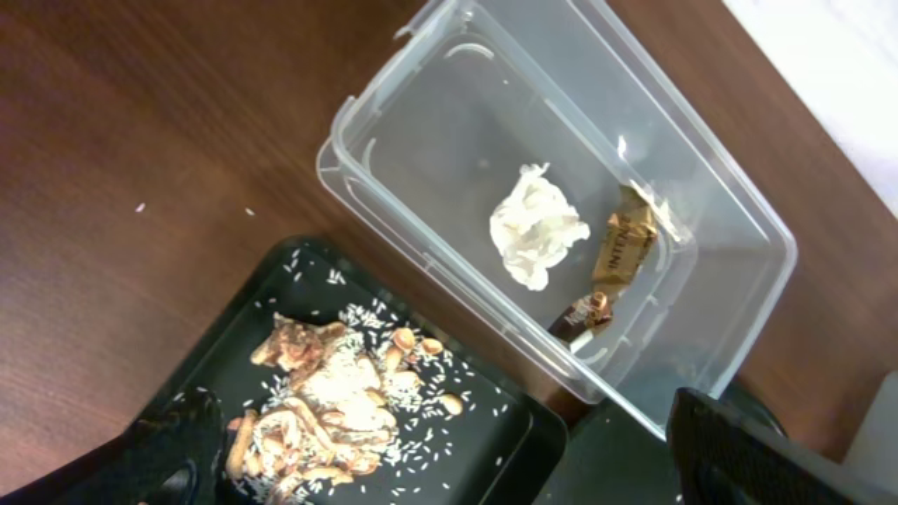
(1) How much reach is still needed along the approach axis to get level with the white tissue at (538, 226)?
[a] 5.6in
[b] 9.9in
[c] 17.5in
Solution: b
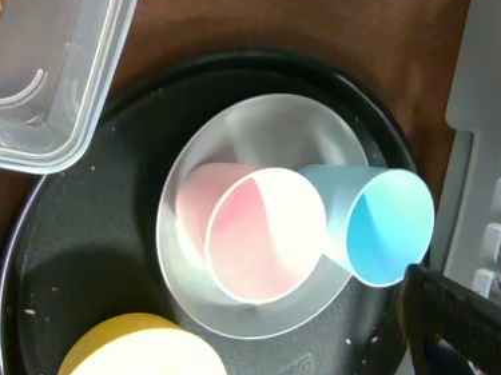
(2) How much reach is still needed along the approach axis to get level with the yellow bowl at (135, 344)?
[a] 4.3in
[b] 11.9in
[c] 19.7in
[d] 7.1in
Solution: a
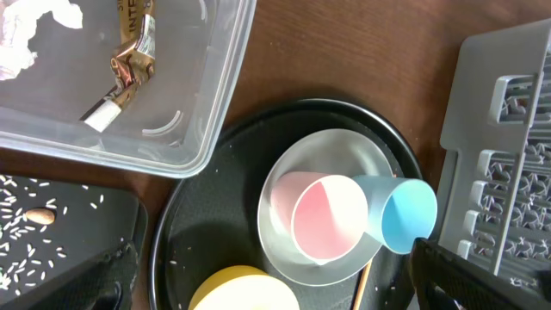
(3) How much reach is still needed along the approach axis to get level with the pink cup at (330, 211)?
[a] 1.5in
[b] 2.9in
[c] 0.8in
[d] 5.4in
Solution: d
